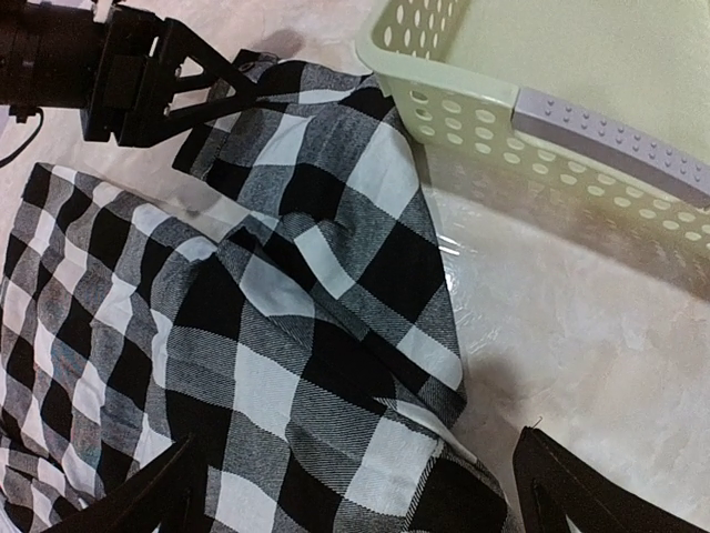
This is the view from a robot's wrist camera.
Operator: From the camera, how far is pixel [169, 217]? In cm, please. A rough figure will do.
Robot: 22 cm
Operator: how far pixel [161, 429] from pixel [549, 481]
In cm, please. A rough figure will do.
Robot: 21 cm
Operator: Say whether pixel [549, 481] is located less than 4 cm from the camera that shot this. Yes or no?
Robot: no
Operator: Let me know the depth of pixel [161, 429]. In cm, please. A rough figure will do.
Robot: 19 cm
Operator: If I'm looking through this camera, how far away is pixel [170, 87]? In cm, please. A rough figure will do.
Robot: 16 cm
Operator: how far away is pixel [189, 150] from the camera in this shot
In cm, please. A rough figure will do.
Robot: 24 cm
